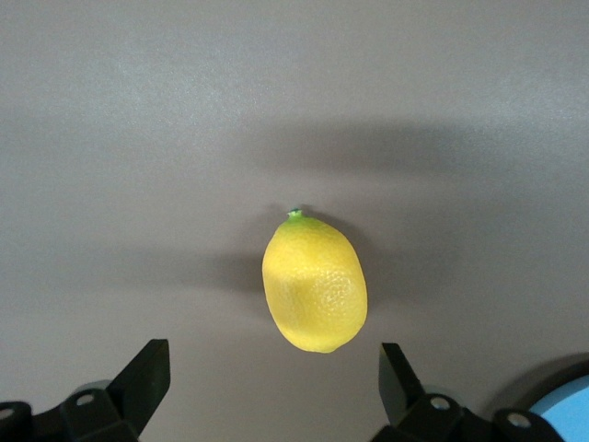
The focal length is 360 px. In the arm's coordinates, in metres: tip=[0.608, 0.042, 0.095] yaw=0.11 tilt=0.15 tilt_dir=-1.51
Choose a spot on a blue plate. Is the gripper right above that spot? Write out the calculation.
Blue plate: pixel (569, 423)
Going straight down, the gripper lands at: (280, 311)
Offset right in the image ≈ 0.227 m
Offset up in the image ≈ -0.128 m
Image right, in the arm's axes = (cos(yaw), sin(yaw)) = (cos(0.11), sin(0.11)) = (0.994, 0.110)
Image up, in the arm's axes = (-sin(yaw), cos(yaw)) = (-0.110, 0.994)
Move = offset right × image right + offset up × image up = 0.227 × (0.994, 0.110) + (-0.128) × (-0.110, 0.994) = (0.240, -0.102) m
Goal = tip + move = (0.608, 0.042) + (0.240, -0.102) = (0.848, -0.060) m
Distance to move = √(0.240² + (-0.102)²) = 0.261 m
Lined up (within 0.02 m)? 0.261 ≥ 0.02, so no
